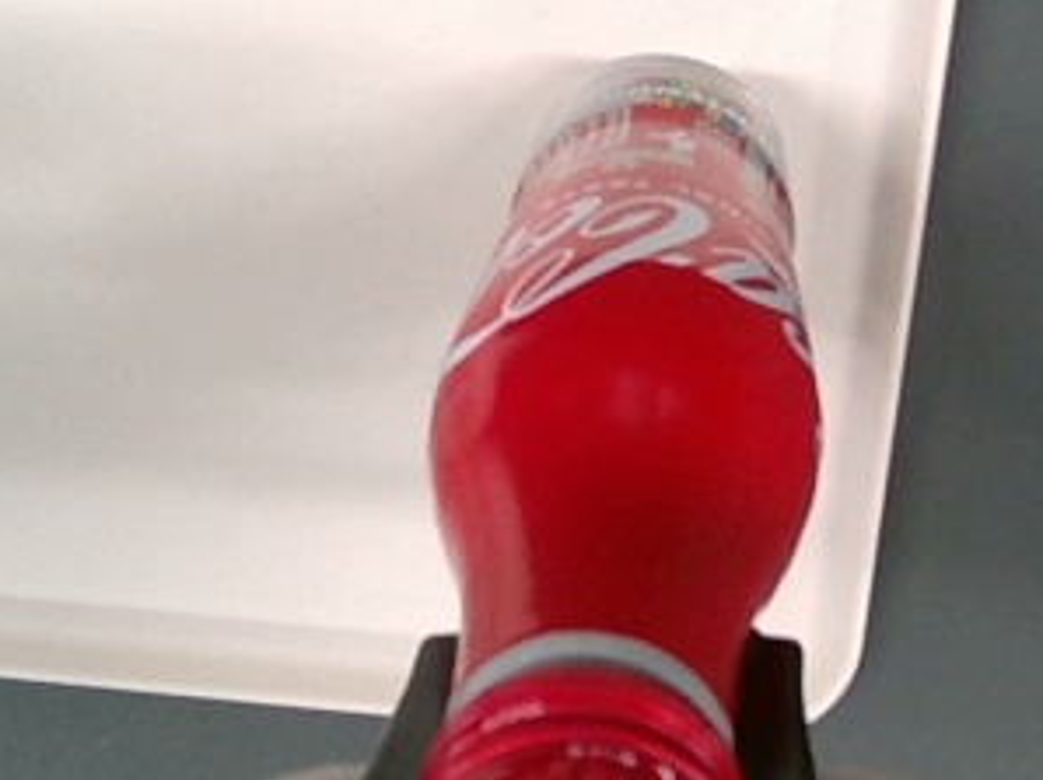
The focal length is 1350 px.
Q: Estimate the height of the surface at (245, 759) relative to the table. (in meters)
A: 0.000 m
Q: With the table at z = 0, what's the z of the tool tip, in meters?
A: 0.175 m
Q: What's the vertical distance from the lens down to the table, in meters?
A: 0.303 m
